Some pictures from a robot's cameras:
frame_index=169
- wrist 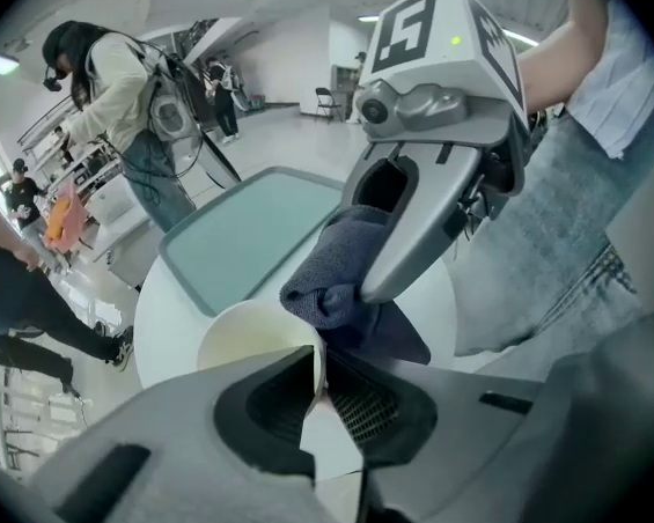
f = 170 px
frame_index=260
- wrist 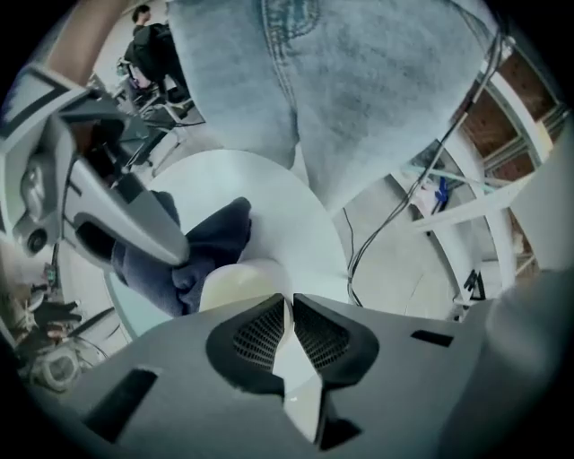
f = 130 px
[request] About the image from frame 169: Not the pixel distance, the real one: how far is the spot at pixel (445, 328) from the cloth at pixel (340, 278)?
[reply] 17.5 centimetres
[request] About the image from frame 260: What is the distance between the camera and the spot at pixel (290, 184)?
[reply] 20.4 centimetres
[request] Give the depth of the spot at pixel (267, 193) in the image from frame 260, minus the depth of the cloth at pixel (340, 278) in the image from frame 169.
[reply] 11.1 centimetres
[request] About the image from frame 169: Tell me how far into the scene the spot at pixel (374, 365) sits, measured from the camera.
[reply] 7.9 centimetres
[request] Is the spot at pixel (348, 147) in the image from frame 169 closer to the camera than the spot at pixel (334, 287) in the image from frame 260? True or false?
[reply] False
